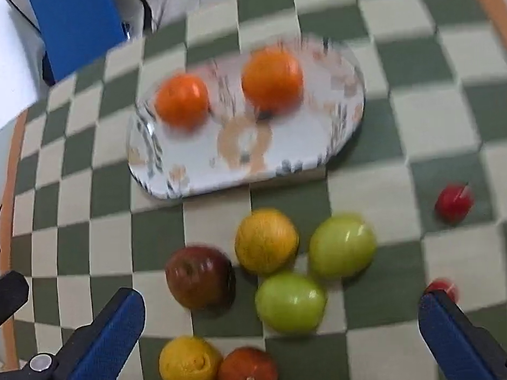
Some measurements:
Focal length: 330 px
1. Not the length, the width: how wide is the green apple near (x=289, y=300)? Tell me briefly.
I'd say 58 mm.
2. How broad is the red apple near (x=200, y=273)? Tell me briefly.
64 mm or so.
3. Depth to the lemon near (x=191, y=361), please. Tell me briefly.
Depth: 264 mm.
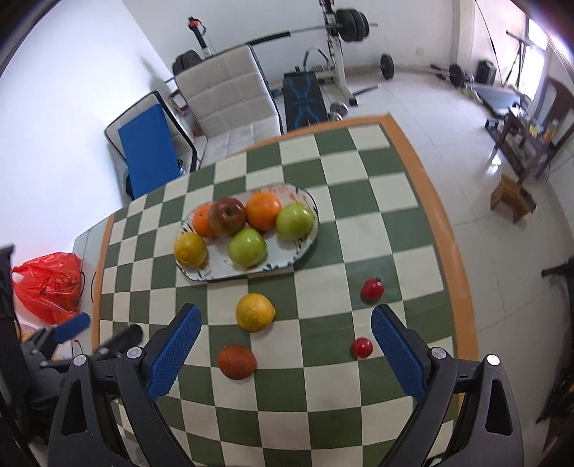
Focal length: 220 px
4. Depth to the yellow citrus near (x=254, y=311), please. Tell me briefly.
Depth: 285 mm.
